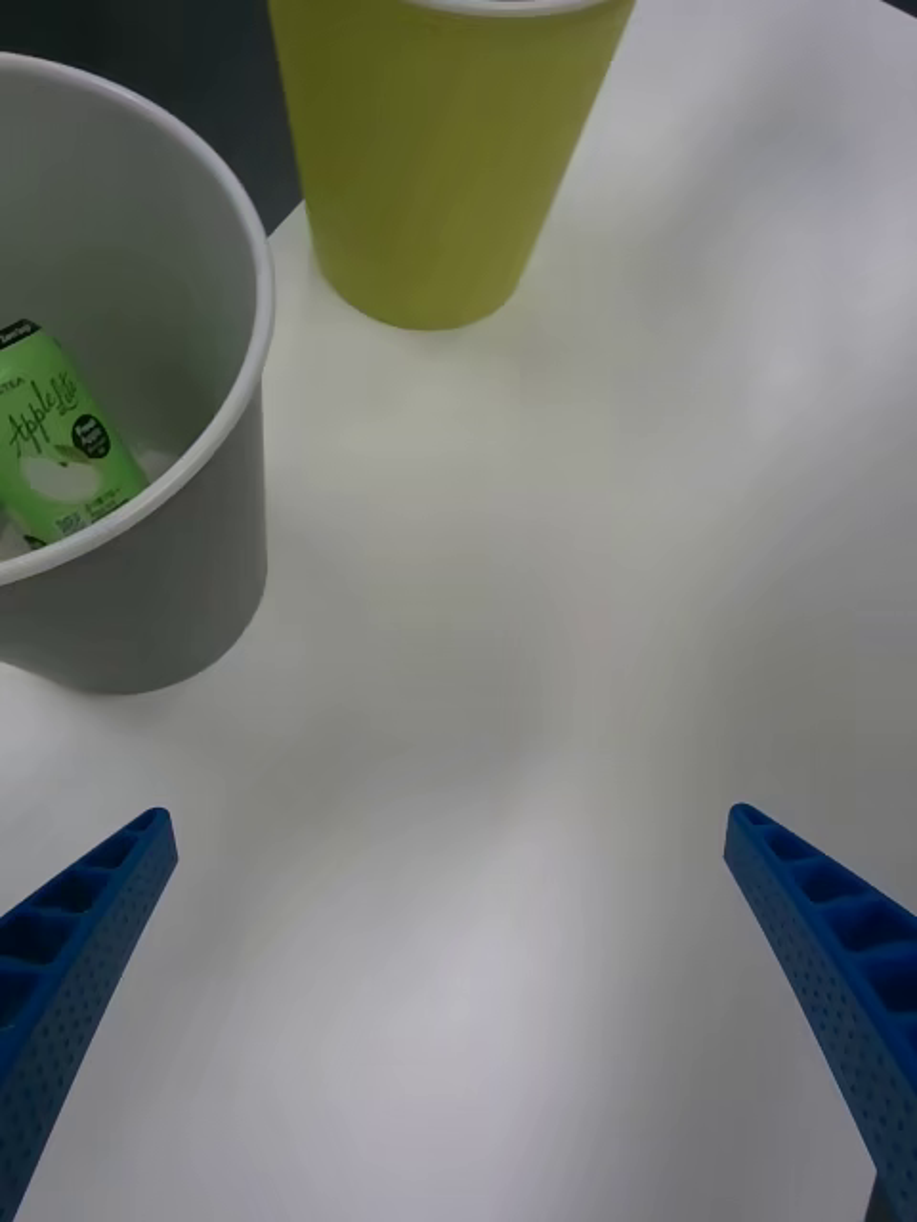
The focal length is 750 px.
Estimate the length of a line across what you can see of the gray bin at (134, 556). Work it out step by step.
Physical span ~ 27.1 cm
Edge pixels: (137, 96), (137, 692)
Span in the image = 692 - 96 = 596 px
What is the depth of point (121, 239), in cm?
32.6
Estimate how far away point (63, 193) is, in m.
0.309
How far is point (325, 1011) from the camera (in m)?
0.381
